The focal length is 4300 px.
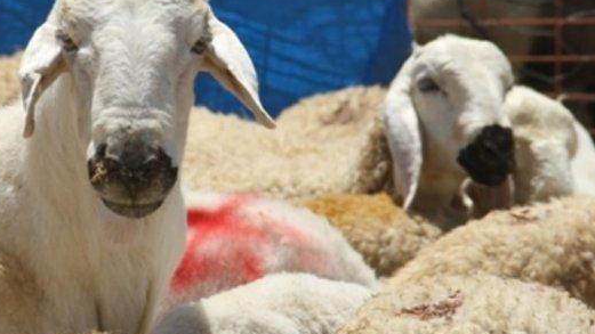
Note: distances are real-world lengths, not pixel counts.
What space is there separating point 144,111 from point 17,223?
4.08 ft

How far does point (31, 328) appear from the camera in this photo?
11256 mm

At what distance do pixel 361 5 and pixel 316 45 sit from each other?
0.25 metres

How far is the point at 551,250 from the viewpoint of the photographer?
1047 cm

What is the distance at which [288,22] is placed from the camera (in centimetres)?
1759

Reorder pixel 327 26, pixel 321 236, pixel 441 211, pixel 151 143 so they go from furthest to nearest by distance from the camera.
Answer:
pixel 327 26 > pixel 441 211 > pixel 321 236 > pixel 151 143

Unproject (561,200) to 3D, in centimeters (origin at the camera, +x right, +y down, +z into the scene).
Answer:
(68, 9, 1115)

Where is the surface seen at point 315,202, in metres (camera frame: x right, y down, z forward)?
(0.06, 0.12, 13.97)

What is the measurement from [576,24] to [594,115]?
446 mm

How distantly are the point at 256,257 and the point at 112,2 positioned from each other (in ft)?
5.71

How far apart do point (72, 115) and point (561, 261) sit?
4.77 ft

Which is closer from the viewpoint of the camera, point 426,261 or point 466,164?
point 426,261

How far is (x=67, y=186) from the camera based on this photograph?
11.3m

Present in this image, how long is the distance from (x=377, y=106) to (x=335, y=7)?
1.49 metres

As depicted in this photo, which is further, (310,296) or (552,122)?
(552,122)

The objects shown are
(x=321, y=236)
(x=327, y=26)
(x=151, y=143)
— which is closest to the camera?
(x=151, y=143)

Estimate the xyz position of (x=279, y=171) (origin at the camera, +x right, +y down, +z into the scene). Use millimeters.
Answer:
(-65, 16, 15189)

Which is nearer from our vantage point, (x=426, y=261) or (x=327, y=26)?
(x=426, y=261)

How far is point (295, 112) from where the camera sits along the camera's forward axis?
55.7 feet

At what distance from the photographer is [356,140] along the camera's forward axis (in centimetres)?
1587

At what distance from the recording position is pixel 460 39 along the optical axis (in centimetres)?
1498

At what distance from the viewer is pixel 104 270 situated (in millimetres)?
11267

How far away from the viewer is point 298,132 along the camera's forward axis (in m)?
16.5
